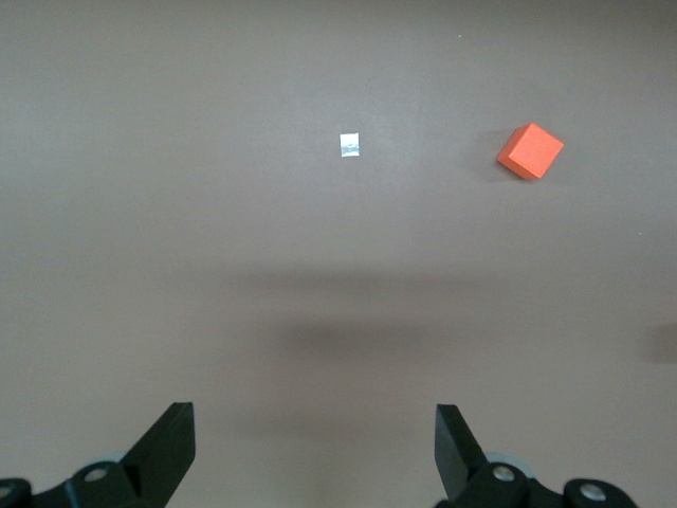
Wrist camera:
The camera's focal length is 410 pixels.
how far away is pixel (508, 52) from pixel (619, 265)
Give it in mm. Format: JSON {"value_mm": 324}
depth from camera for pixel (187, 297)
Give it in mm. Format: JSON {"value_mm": 595}
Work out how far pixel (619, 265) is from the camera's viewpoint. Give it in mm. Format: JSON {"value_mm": 561}
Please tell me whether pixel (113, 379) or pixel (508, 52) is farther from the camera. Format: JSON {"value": "pixel (113, 379)"}
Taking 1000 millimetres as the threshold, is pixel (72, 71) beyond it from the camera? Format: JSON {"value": false}
